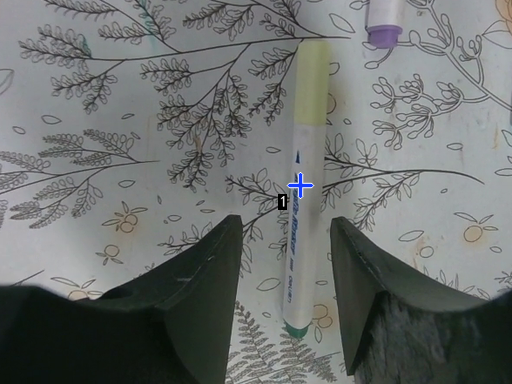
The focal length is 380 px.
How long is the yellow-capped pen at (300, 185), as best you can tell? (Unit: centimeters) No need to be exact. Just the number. 13
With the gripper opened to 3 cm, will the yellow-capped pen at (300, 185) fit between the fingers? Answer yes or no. yes
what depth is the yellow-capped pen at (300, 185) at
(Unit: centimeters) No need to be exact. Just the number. 15
